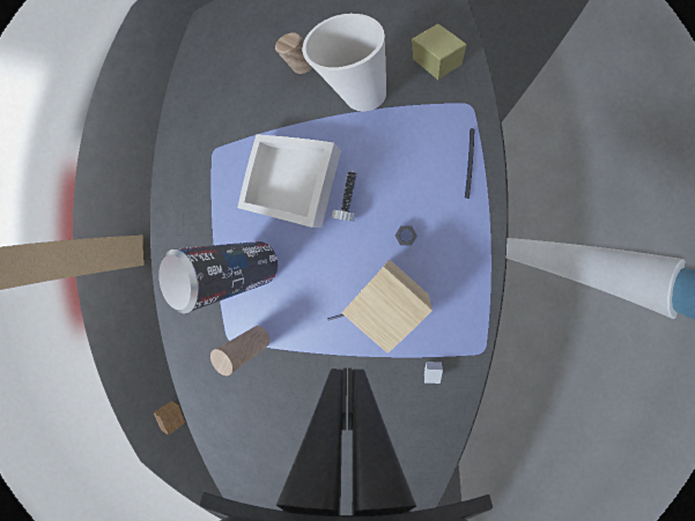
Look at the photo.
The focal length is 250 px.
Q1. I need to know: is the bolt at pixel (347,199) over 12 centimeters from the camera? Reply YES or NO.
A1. YES

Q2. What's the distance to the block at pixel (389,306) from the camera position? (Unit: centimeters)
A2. 20.9 centimeters

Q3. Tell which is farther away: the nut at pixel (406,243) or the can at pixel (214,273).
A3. The nut

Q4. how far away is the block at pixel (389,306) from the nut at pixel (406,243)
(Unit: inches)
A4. 2.7 inches

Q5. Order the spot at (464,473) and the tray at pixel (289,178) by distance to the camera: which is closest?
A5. The tray at pixel (289,178)

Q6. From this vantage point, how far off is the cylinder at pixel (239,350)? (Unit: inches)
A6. 9.9 inches

